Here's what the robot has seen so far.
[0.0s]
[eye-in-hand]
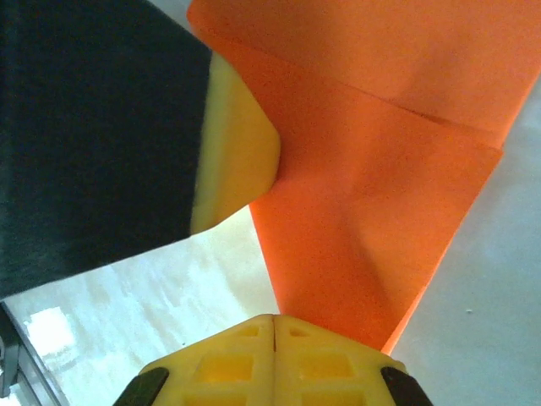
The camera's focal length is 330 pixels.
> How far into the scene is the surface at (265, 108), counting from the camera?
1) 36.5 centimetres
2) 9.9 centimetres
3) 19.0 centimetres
2)
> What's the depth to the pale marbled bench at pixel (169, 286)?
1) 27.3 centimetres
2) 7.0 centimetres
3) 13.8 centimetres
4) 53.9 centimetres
3)
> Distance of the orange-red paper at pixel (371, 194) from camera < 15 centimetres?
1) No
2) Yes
2)
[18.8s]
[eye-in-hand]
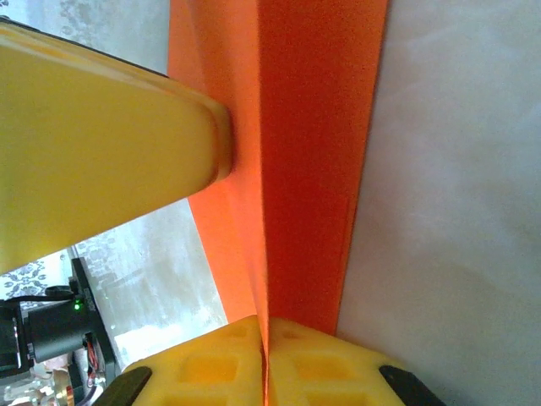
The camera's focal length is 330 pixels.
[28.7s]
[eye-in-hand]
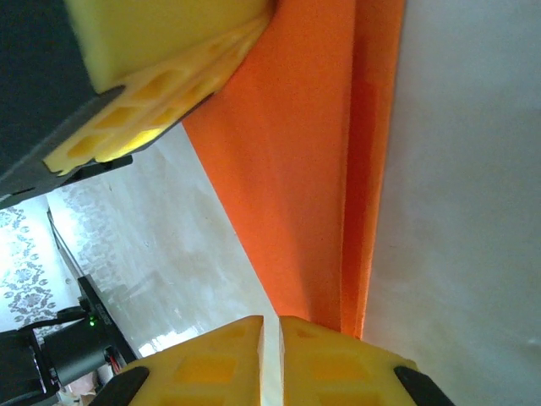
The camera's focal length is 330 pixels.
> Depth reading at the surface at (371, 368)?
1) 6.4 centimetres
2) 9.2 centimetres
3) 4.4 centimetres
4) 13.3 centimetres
1)
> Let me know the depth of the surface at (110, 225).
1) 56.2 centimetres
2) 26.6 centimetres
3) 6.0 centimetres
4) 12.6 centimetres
2)
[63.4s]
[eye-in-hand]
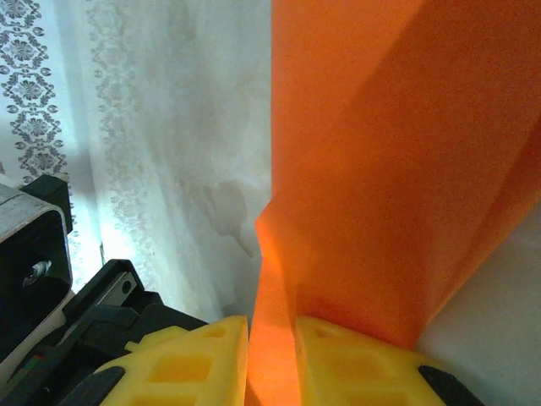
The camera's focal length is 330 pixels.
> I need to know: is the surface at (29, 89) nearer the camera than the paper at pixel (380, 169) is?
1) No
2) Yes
1)
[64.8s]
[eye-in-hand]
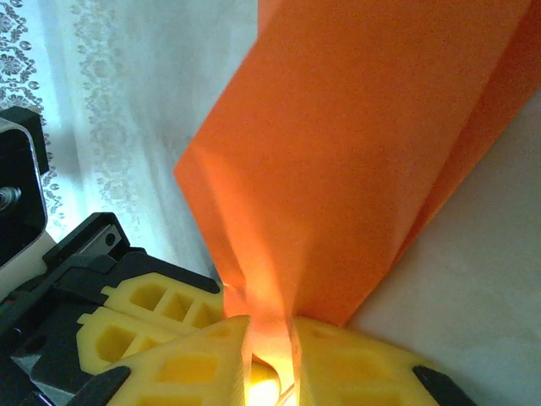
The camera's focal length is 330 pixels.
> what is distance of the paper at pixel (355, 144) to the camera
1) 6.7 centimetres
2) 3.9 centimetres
1)
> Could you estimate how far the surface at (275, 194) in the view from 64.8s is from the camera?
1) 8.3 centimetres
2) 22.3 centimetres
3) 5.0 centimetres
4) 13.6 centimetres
1)
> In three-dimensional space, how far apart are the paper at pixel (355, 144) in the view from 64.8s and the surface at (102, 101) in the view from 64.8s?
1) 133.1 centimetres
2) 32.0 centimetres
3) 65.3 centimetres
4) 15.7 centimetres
3)
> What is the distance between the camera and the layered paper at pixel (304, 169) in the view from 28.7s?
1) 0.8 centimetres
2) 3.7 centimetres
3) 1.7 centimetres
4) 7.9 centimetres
4)
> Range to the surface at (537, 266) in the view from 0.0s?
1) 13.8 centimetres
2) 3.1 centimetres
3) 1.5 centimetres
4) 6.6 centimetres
4)
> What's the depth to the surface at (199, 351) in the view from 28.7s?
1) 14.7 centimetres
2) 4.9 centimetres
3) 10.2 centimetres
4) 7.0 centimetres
4)
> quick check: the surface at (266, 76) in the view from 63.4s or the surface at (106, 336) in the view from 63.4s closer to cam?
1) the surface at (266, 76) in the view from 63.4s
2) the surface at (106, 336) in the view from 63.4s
1)
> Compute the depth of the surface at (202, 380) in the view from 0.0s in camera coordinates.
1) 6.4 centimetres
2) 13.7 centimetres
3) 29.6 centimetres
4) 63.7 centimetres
1)
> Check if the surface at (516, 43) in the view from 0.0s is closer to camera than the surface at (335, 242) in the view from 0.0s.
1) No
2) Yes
2)
